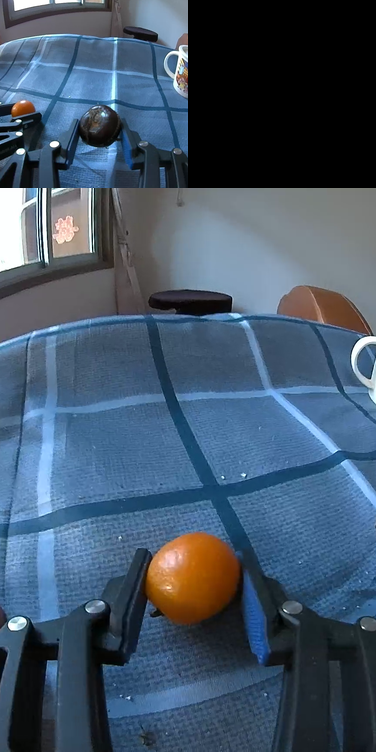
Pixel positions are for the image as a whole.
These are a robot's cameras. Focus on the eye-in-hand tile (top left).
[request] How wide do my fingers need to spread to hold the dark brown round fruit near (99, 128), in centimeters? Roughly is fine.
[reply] Around 4 cm, I'd say.
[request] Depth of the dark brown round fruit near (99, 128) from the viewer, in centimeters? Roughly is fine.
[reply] About 10 cm from the camera.
